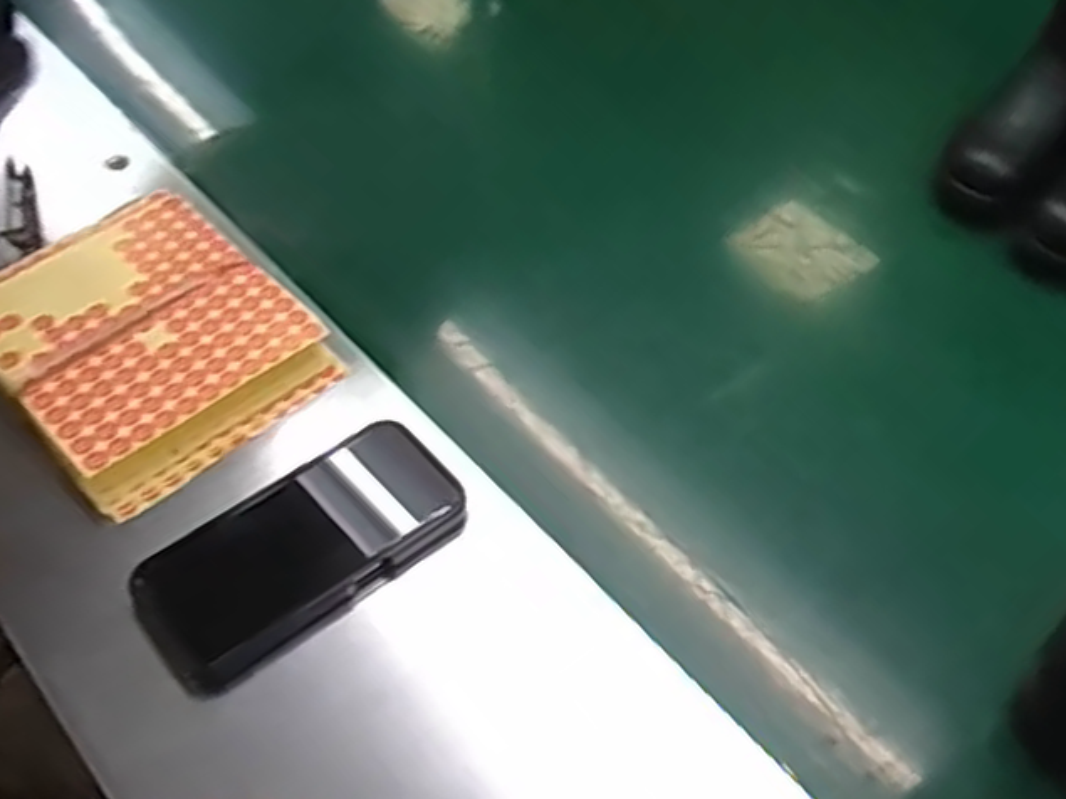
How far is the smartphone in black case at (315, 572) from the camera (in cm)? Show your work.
Edge pixels: (157, 653), (443, 464)
Actual span ≈ 18.0 cm
Apparent span = √((443 − 157)² + (653 − 464)²) = 343 px
Focal length ≈ 1090 px
Depth = focal length × actual span ÷ apparent span = 1090 × 18.0 ÷ 343 = 57.2 cm
